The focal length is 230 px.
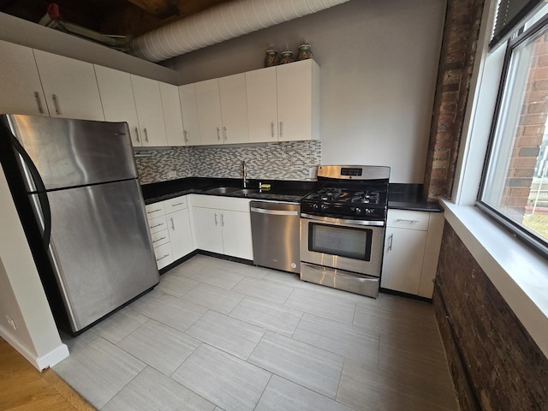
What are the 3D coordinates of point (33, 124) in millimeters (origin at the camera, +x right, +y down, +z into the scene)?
(-1528, -515, 1456)

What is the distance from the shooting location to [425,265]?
6.57 ft

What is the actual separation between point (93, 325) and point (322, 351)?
6.17 ft

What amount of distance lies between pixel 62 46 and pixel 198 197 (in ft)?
6.10

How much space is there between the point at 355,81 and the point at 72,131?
8.26ft

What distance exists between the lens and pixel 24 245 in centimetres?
144

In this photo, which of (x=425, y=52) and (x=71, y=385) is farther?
(x=425, y=52)

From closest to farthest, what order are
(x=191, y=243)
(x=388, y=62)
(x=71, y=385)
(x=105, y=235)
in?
(x=71, y=385) < (x=105, y=235) < (x=388, y=62) < (x=191, y=243)

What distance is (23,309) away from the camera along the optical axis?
1458 mm

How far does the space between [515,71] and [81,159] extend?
2.96 m

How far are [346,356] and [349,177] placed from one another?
66.6 inches

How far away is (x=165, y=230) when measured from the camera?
264 cm

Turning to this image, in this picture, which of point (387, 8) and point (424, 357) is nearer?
point (424, 357)

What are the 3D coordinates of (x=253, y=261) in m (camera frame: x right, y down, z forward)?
(-0.26, 0.68, 2.79)

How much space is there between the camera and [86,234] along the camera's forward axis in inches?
68.7

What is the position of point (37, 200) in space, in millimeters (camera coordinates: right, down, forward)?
(-1555, -31, 1503)

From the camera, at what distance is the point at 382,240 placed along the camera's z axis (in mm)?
2014

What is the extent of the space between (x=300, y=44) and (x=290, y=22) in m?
0.30

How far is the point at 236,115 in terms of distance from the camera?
2.67 m

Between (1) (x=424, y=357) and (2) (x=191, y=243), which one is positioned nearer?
(1) (x=424, y=357)

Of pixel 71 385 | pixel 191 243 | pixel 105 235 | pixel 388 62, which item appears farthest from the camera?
pixel 191 243

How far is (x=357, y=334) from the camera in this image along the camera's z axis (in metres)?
1.76

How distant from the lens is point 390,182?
8.00 feet
